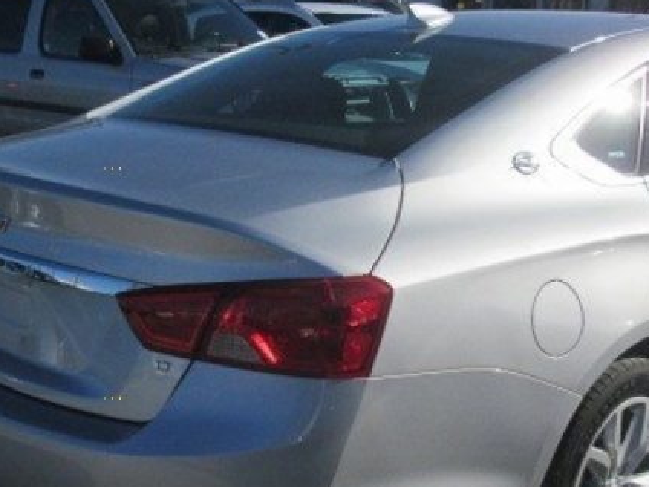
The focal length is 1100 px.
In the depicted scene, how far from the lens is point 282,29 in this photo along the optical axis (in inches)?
518

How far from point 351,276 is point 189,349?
365 mm

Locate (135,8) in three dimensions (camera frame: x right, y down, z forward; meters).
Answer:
(-1.46, -1.82, 8.91)

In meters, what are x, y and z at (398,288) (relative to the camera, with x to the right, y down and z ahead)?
(0.16, 0.10, 2.32)

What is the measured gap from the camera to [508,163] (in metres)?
2.76

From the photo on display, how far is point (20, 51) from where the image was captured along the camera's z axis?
29.7 feet

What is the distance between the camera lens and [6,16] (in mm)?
9345

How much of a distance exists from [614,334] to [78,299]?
1.30m

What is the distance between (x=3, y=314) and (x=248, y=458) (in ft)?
2.64

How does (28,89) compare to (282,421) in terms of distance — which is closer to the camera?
(282,421)

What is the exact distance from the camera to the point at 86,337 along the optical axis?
2.44 meters

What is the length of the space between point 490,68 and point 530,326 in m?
0.94

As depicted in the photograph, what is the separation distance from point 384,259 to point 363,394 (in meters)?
0.29

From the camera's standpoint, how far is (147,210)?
2416 mm

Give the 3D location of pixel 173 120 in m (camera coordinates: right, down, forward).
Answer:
(-0.43, -0.35, 3.28)

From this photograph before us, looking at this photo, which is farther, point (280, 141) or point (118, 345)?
point (280, 141)

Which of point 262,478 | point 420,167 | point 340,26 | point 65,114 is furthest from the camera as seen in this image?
point 65,114

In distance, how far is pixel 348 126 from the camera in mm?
3000

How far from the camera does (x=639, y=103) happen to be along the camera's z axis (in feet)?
10.5

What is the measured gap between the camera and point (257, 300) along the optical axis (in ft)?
7.38

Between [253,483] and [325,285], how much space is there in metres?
0.42

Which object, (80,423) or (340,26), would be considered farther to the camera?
(340,26)

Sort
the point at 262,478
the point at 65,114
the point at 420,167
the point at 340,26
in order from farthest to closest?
the point at 65,114, the point at 340,26, the point at 420,167, the point at 262,478
